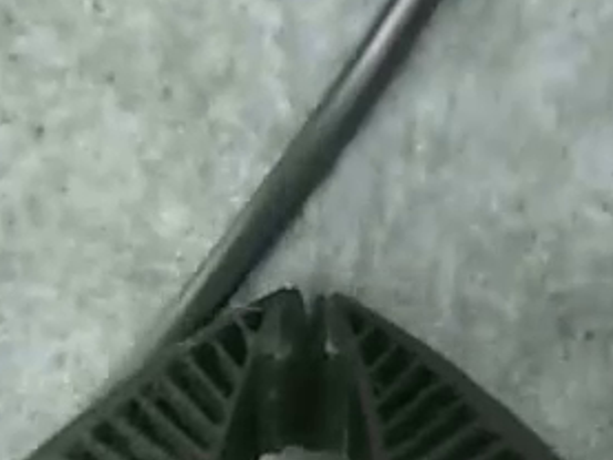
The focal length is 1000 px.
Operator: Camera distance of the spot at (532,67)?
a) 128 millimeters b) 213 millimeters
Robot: a)
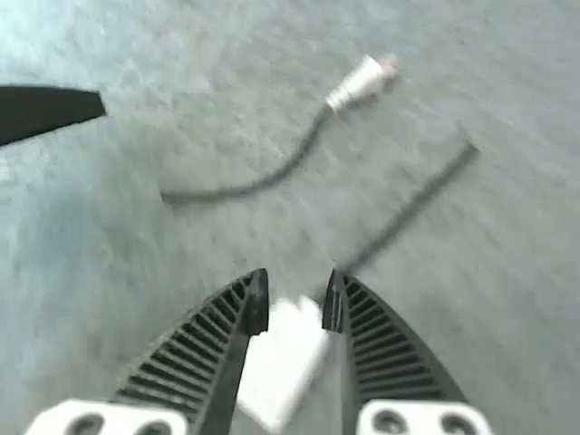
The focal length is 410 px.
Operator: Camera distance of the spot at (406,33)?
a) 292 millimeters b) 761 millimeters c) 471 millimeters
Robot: a)
